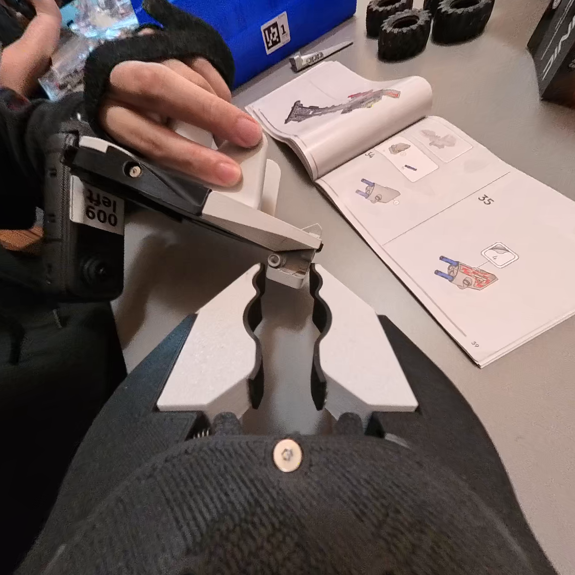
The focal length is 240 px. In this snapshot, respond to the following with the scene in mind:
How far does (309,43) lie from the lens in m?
0.36

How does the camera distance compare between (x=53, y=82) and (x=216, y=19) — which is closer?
(x=216, y=19)

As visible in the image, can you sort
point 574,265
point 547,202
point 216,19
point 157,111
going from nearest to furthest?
point 157,111
point 574,265
point 547,202
point 216,19

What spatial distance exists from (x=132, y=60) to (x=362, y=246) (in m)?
0.17

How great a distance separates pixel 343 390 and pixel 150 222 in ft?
0.93

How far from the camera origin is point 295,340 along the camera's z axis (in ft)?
0.57

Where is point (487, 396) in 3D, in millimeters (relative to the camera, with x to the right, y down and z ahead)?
(110, 60, 133)

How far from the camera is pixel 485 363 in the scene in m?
0.14

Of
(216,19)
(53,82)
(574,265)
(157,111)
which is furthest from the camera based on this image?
(53,82)

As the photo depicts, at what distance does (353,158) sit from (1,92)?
314mm

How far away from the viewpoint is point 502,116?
0.21m

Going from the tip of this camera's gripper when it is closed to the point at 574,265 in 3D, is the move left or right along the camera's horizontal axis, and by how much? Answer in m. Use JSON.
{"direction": "right", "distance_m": 0.177}

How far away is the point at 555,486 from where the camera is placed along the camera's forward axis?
0.368 feet

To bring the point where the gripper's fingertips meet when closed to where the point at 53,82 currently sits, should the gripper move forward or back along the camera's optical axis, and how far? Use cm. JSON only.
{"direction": "forward", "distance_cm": 40.9}

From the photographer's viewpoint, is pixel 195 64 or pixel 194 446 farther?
pixel 195 64

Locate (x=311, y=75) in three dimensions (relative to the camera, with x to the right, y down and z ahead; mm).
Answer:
(32, -279, 318)

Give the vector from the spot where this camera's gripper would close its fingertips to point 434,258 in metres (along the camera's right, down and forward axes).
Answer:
(0.105, -0.006, 0.020)

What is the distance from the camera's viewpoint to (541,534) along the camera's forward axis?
10.7 centimetres

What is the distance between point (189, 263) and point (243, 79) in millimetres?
304

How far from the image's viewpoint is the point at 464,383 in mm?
138

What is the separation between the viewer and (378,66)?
0.29 meters

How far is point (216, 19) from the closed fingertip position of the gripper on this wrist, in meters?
0.34

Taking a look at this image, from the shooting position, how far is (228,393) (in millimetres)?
66

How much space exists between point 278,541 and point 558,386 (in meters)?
0.17

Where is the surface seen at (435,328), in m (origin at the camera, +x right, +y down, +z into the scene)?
(0.095, 0.026, 0.154)

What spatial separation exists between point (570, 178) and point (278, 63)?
38.0 cm
